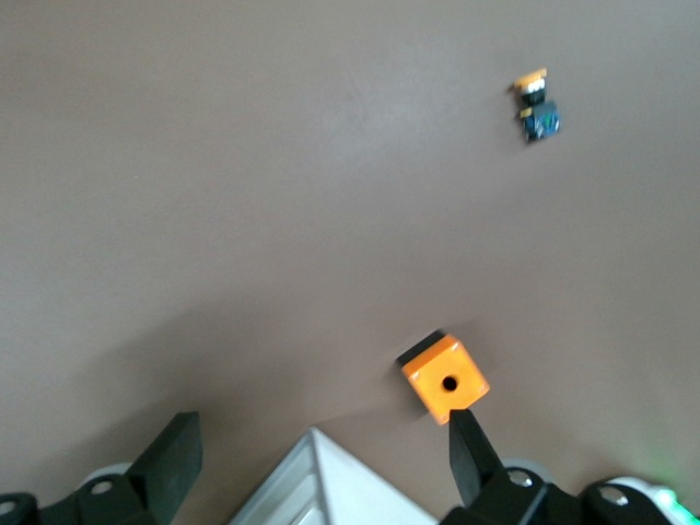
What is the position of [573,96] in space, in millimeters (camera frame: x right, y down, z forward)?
(290, -220, 551)

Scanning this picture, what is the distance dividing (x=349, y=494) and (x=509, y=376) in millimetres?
276

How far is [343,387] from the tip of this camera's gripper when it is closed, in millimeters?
399

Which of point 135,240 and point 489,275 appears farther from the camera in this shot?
point 489,275

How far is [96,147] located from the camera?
1.554 ft

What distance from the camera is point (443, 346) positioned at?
51.4 centimetres

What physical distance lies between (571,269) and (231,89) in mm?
498

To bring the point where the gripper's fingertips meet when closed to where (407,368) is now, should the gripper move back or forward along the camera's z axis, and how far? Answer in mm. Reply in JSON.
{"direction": "forward", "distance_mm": 357}

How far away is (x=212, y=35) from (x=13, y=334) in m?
0.412

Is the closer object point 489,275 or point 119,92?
point 119,92

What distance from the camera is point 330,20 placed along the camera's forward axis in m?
0.496

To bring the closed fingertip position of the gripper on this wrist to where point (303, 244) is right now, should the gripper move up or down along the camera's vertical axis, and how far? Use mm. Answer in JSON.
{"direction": "up", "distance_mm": 84}

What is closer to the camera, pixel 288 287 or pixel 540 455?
pixel 288 287

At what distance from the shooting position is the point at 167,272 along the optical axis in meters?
0.501

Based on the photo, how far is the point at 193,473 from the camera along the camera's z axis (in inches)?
5.77

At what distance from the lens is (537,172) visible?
0.556 meters

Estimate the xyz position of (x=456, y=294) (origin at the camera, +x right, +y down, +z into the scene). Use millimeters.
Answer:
(137, 40, 558)

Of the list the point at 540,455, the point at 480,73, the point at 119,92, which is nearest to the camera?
the point at 119,92

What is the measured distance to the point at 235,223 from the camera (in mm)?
507

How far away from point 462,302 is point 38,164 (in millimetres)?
529

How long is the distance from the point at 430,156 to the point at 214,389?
397mm

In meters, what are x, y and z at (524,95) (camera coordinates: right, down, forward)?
(0.215, -0.211, 0.525)

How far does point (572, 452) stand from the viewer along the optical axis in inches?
24.18

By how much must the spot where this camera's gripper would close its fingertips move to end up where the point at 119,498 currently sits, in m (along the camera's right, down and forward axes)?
(-0.045, -0.003, -0.063)

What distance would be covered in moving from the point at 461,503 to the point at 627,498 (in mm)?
580

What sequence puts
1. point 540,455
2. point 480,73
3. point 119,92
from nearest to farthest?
point 119,92 → point 480,73 → point 540,455

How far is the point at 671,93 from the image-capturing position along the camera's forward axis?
0.571 meters
